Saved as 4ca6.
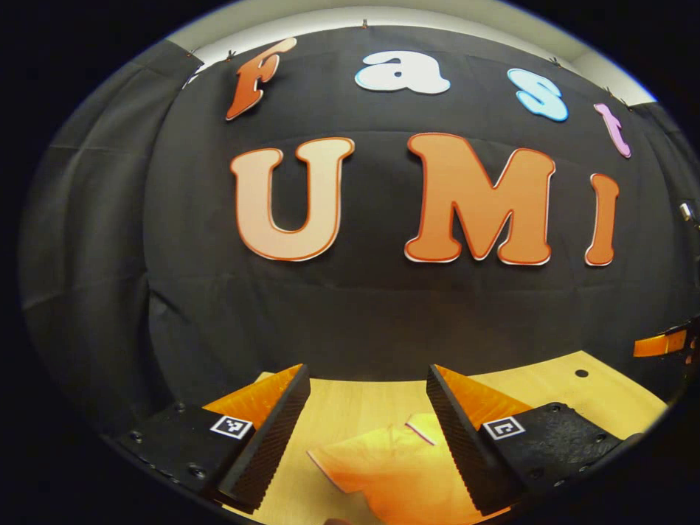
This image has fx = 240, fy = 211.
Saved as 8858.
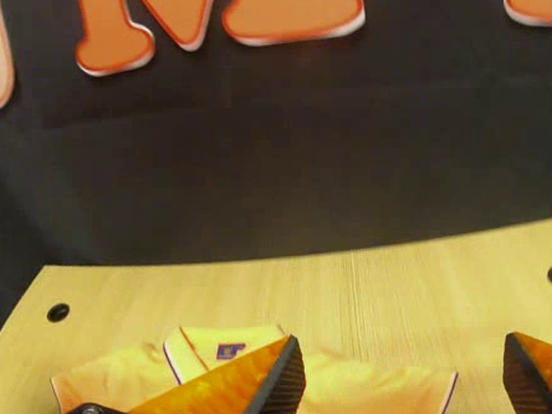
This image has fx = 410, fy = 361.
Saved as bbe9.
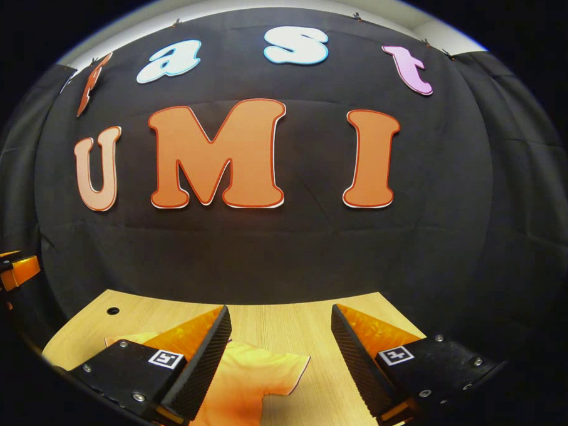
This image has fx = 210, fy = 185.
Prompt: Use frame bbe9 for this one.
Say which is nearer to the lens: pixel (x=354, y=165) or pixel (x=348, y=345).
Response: Pixel (x=348, y=345)

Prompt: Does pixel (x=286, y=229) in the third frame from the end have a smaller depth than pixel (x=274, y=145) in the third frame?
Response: No

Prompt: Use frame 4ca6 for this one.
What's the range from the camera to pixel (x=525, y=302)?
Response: 48.0 cm

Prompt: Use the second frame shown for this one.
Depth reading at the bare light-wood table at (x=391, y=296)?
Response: 54.6 cm

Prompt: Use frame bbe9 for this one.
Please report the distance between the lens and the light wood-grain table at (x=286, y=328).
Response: 50.5 cm

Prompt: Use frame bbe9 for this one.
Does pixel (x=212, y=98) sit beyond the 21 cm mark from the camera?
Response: Yes

